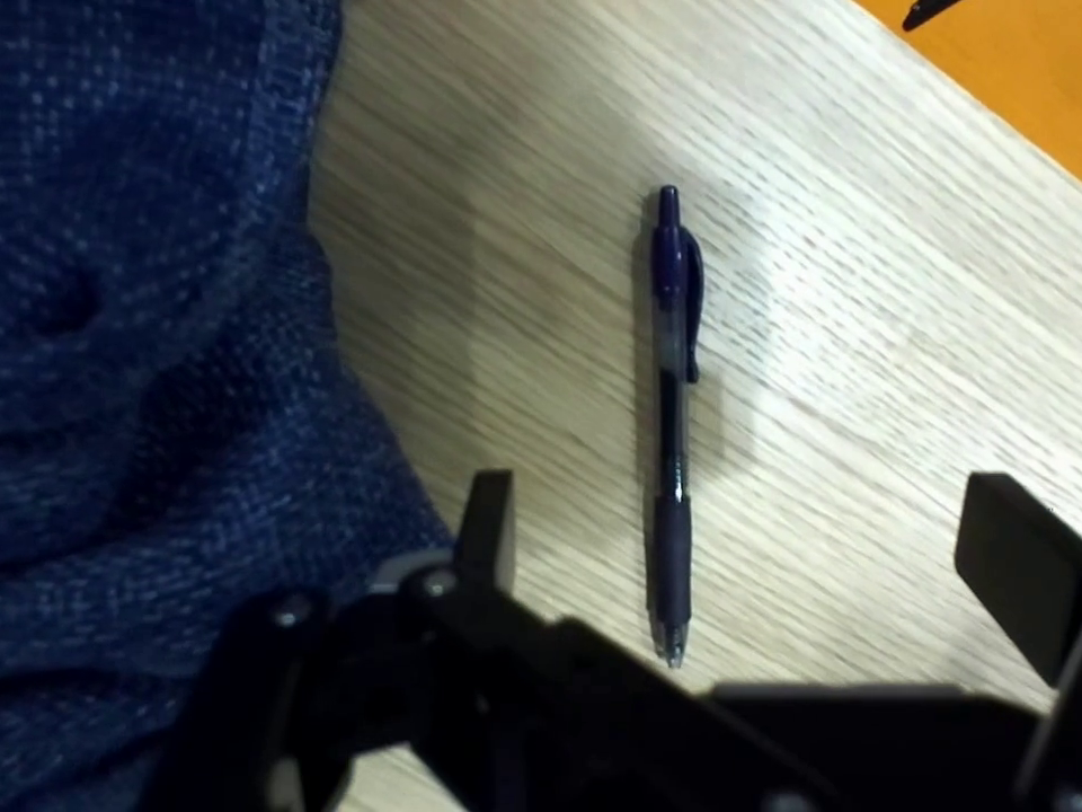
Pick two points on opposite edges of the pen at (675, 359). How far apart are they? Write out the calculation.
Physical size ≈ 14.4 cm
Edges: (673, 667), (677, 190)
Apparent size = √((677 − 673)² + (667 − 190)²) = 477 px
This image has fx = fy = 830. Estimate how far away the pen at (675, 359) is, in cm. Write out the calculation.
Distance from the camera = focal length × physical size / apparent size = 830 × 14.4 / 477 = 25.1 cm
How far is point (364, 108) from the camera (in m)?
0.22
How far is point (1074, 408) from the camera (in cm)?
26.2
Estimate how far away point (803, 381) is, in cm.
25.0
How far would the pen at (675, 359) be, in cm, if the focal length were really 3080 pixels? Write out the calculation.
Distance from the camera = focal length × physical size / apparent size = 3080 × 14.4 / 477 = 93.0 cm
